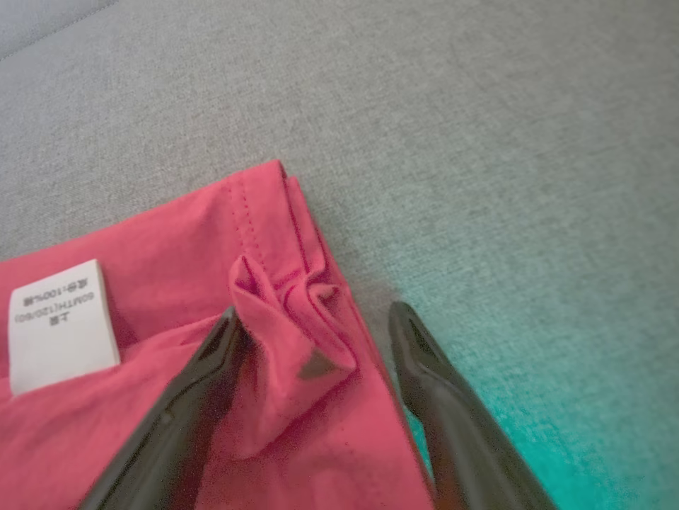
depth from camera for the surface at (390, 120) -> 12.9 centimetres.
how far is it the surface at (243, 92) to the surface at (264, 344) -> I'd say 11.4 centimetres.
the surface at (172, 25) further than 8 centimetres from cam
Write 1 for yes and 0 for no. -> 1
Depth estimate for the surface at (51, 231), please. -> Close to 12.7 centimetres.
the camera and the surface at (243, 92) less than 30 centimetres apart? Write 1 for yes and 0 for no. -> 1
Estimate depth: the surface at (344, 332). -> Estimated at 8.8 centimetres.
